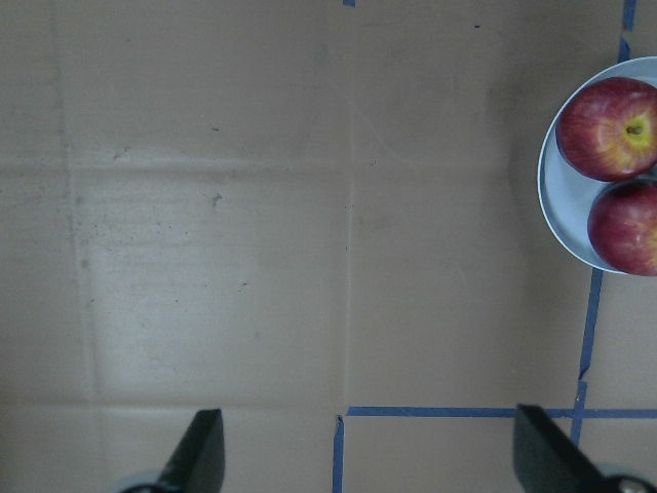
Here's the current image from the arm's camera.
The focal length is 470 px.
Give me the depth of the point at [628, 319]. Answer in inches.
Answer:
The point at [628, 319] sits about 17.8 in away.
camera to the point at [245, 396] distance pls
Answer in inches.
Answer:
Roughly 18.3 in from the viewpoint.
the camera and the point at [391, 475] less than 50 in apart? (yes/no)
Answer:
Yes
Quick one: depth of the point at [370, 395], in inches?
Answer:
Maybe 18.3 in.
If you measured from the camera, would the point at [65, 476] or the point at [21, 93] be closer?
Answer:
It looks like the point at [21, 93] is nearer.
